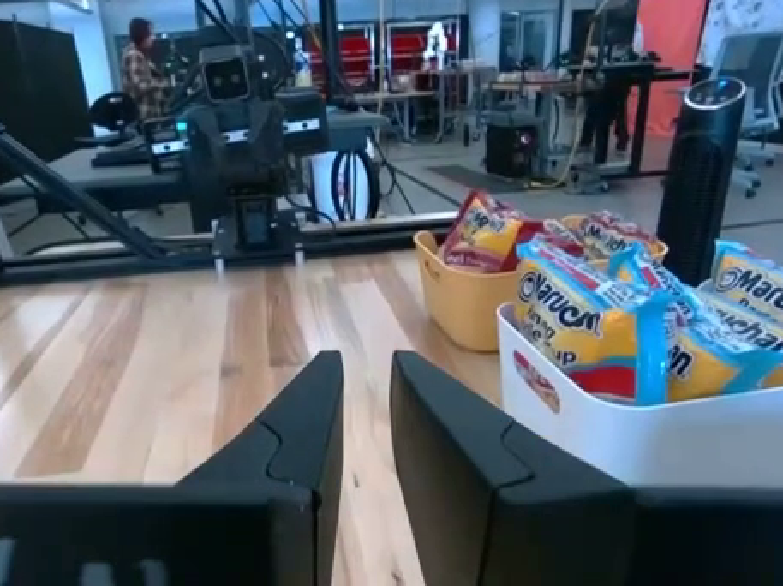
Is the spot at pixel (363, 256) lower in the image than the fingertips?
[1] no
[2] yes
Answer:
[1]
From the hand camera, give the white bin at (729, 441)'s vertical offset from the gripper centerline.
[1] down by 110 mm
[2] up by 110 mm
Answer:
[1]
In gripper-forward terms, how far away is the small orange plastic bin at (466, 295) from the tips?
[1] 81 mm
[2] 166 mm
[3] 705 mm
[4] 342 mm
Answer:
[4]
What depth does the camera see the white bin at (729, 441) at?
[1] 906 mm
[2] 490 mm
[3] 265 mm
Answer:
[3]
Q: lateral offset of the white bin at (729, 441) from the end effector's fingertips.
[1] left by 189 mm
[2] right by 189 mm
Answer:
[2]
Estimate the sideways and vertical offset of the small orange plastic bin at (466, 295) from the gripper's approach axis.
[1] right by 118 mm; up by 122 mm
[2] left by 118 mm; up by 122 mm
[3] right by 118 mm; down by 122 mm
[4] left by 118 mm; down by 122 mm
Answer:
[3]
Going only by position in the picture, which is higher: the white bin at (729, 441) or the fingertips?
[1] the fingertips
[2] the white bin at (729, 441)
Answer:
[1]
